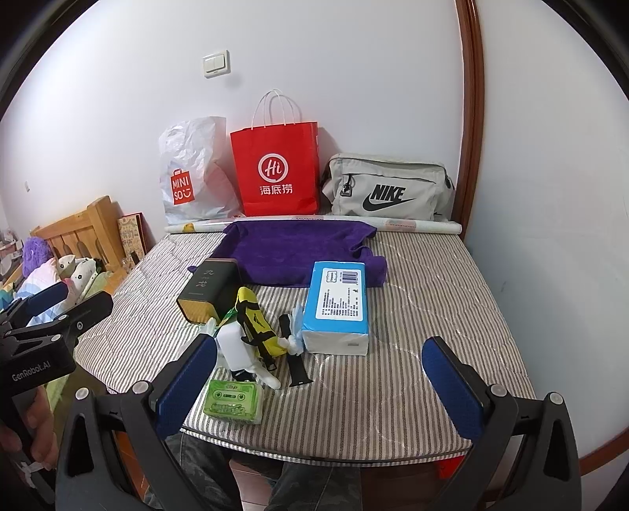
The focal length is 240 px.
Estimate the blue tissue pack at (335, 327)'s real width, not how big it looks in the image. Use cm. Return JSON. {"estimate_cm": 8.9}
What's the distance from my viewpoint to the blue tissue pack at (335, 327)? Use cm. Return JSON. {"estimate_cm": 31.2}
